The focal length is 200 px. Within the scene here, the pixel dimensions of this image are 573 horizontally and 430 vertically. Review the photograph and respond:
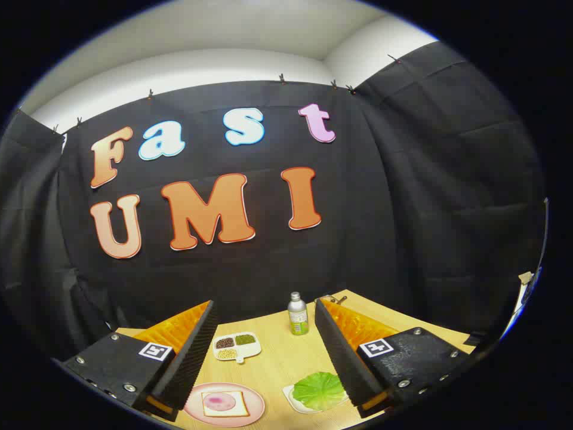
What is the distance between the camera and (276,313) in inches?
28.68

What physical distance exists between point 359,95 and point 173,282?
66.13 inches

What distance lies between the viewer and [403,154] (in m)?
0.88

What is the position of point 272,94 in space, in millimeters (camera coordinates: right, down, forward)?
(-55, -776, 902)

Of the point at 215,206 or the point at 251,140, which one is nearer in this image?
the point at 215,206

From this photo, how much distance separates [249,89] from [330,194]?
0.81m

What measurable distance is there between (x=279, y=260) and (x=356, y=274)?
0.42 meters

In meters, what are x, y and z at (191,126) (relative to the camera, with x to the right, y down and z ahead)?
(-0.438, -0.494, 0.772)

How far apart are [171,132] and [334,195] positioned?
87.0cm

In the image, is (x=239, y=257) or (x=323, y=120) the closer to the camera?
(x=239, y=257)

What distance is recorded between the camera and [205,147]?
2.563 feet

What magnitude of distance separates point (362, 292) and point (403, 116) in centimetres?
113.3

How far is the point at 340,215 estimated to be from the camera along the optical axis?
92.8 centimetres

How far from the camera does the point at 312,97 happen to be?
0.97 metres

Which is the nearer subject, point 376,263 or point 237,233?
point 237,233

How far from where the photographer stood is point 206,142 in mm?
784

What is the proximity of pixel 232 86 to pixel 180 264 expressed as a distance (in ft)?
3.59

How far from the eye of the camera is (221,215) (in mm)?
774

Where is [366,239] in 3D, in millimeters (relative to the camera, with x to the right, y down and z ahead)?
(411, 137, 941)

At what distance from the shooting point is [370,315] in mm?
575

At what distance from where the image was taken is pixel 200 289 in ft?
2.39
